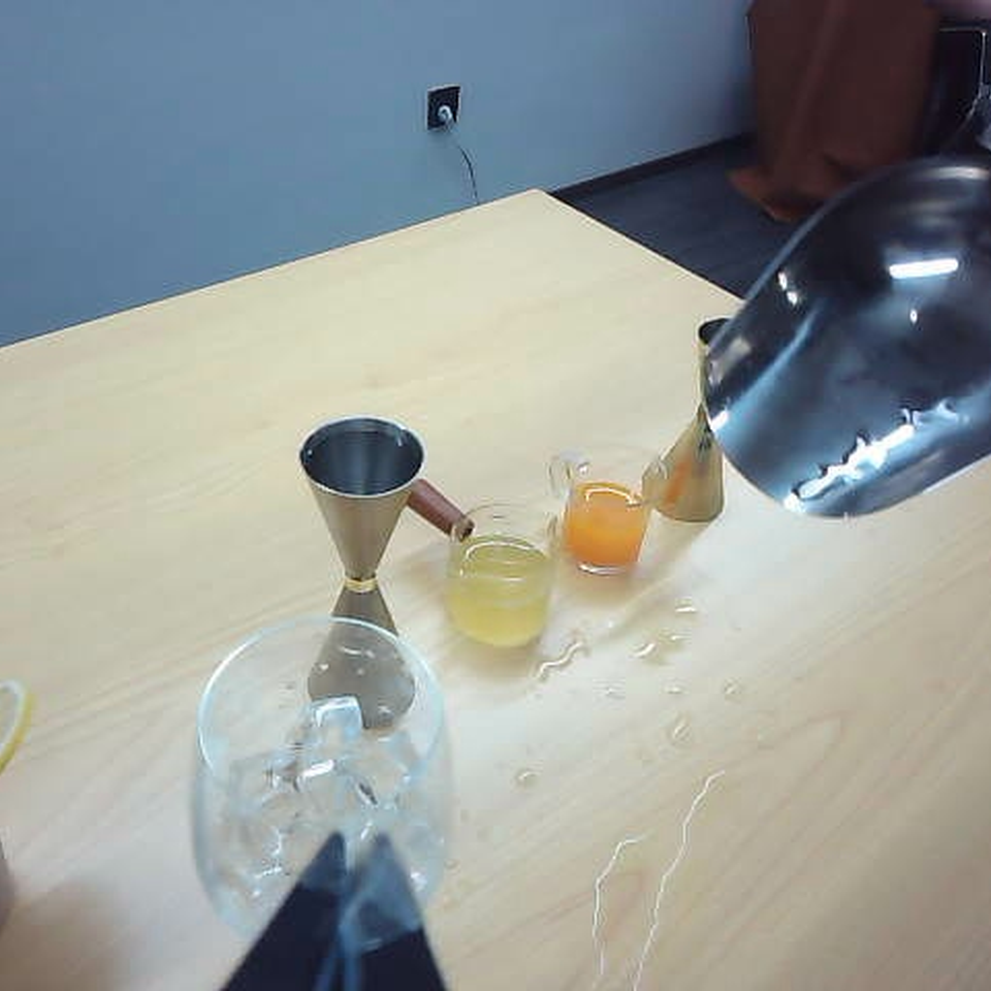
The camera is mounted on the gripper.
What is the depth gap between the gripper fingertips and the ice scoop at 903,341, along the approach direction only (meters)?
0.221 meters
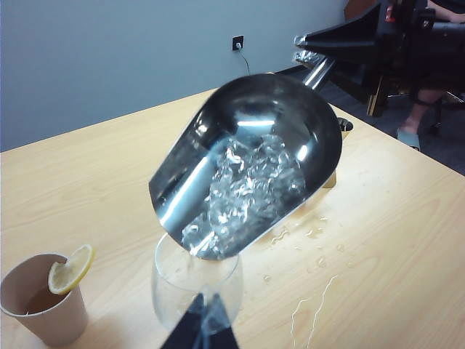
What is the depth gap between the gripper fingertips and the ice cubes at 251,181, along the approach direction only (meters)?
0.159 meters
